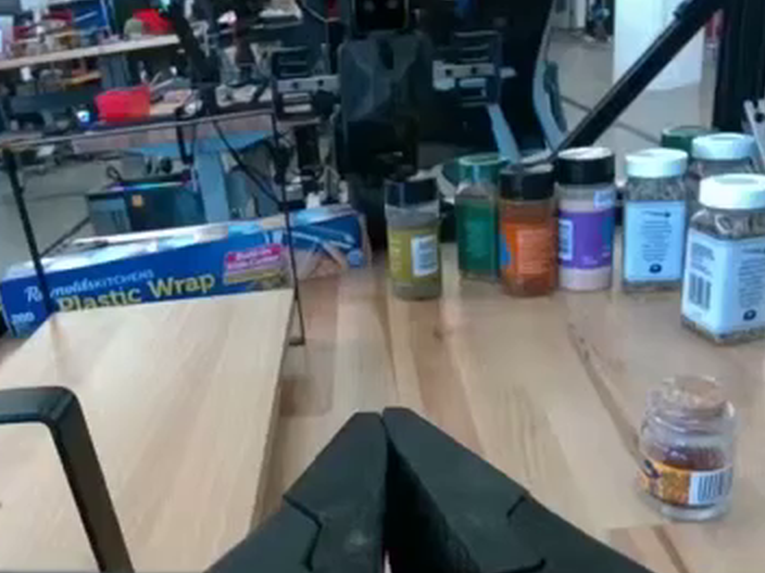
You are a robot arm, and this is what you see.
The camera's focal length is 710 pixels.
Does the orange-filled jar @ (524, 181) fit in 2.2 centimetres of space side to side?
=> No
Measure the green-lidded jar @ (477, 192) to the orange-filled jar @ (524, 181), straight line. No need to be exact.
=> Approx. 5 centimetres
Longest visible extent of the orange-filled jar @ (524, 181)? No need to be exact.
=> Approx. 11 centimetres
